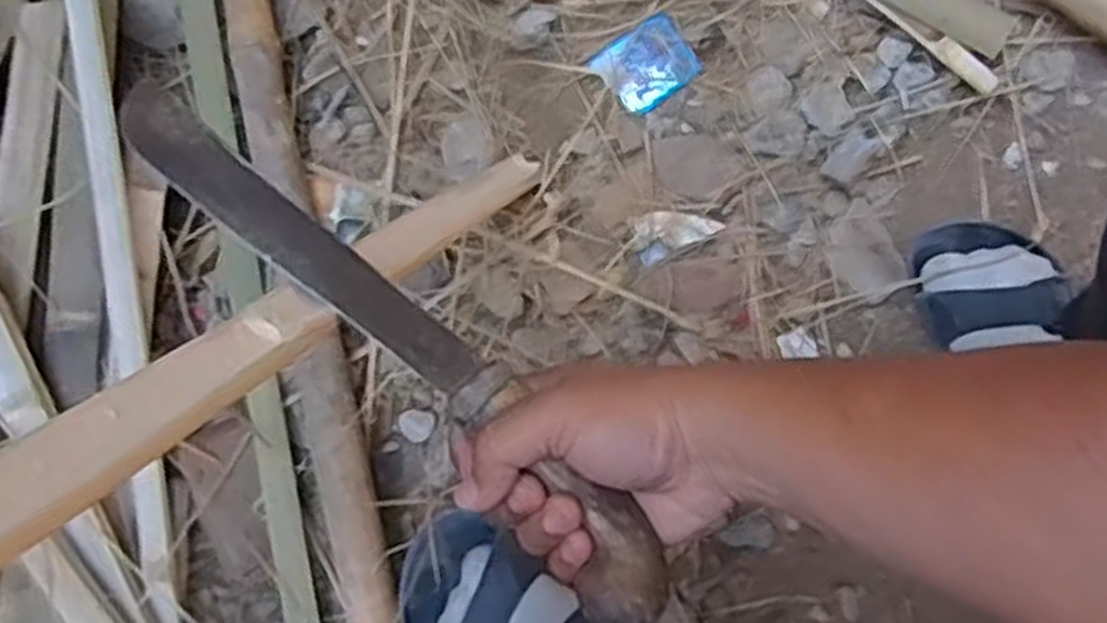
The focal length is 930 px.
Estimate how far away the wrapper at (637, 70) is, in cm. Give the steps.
Edges: (612, 91), (684, 37)
Physical size ≈ 7.2 cm
Size in the image = √((684 − 612)² + (91 − 37)²) = 90 px
Distance from the camera = focal length × physical size ÷ size in the image = 930 × 7.2 ÷ 90 = 74.4 cm
